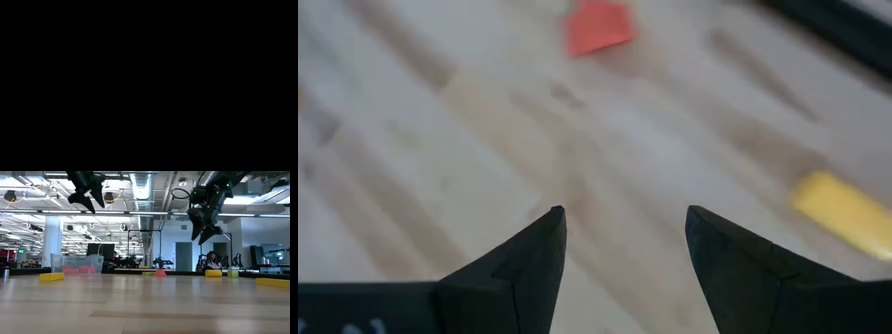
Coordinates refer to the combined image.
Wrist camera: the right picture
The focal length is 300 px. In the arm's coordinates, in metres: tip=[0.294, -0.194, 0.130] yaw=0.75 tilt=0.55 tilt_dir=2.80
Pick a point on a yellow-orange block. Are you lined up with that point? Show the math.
Yellow-orange block: at (845, 212)
Where the gripper would land: (657, 213)
Gap right in the picture ≈ 0.117 m
Gap up in the picture ≈ 0.002 m
Picture right, in the arm's axes = (cos(yaw), sin(yaw)) = (cos(0.75), sin(0.75)) = (0.732, 0.682)
Picture up, in the arm's axes = (-sin(yaw), cos(yaw)) = (-0.682, 0.732)
Move = gap right × picture right + gap up × picture up = 0.117 × (0.732, 0.682) + 0.002 × (-0.682, 0.732) = (0.084, 0.081) m
Goal = tip + move = (0.294, -0.194) + (0.084, 0.081) = (0.378, -0.113) m
Distance to move = √(0.084² + 0.081²) = 0.117 m
Lined up (within 0.02 m)? 0.117 ≥ 0.02, so no
